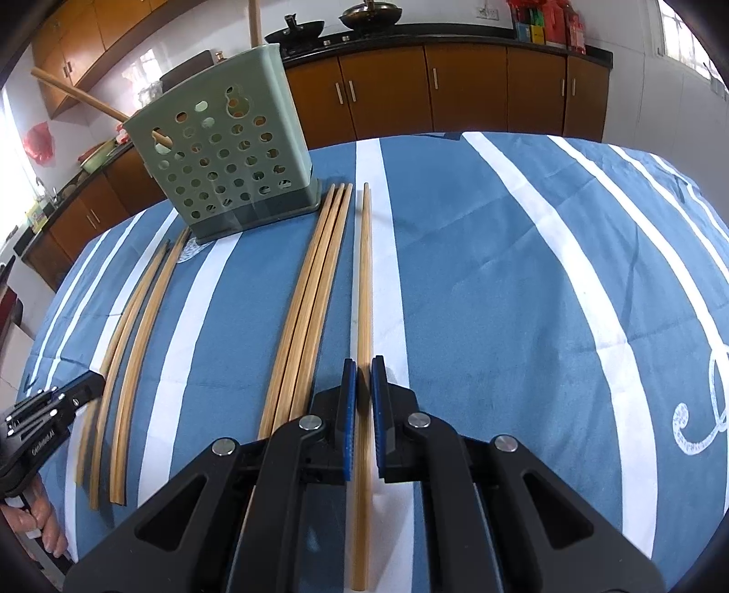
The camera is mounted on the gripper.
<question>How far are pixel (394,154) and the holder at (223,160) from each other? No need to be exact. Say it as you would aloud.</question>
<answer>One hundred seventy-four millimetres</answer>
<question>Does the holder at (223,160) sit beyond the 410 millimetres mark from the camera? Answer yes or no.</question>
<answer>No</answer>
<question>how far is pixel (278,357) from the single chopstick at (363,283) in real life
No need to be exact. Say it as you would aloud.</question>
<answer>Sixty-three millimetres</answer>
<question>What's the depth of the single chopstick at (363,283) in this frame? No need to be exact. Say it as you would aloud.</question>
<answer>One hundred sixty-two millimetres</answer>
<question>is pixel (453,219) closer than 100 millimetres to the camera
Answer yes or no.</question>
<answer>No</answer>
